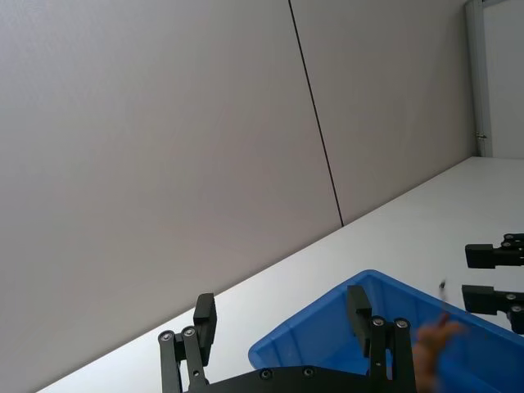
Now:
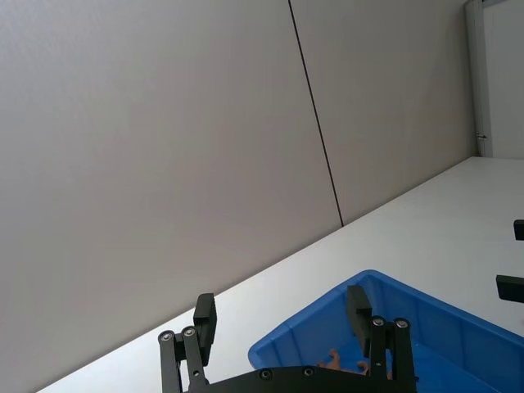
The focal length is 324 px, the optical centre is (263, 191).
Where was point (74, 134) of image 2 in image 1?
[74, 134]
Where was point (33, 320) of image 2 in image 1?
[32, 320]
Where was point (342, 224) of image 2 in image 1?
[342, 224]
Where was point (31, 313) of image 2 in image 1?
[30, 313]
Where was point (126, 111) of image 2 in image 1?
[126, 111]
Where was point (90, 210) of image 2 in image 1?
[89, 210]
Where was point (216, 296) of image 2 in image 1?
[216, 296]
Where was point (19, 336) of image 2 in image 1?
[18, 336]
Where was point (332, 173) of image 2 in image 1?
[331, 173]
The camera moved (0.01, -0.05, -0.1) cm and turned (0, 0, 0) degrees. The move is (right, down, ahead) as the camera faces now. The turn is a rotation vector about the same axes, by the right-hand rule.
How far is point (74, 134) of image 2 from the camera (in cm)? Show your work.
Match in image 1: (74, 134)
Lens distortion: small
Corrected for the turn = (74, 134) rotated by (0, 0, 0) degrees = (74, 134)
Parallax in x = 74 - 74 = 0 px, too small to triangulate
Depth ~ 42.6 cm
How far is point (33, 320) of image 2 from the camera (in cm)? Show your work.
Match in image 1: (32, 320)
Lens distortion: small
Corrected for the turn = (32, 320) rotated by (0, 0, 0) degrees = (32, 320)
Parallax in x = 32 - 33 = -1 px, too small to triangulate
Depth ~ 43.1 cm
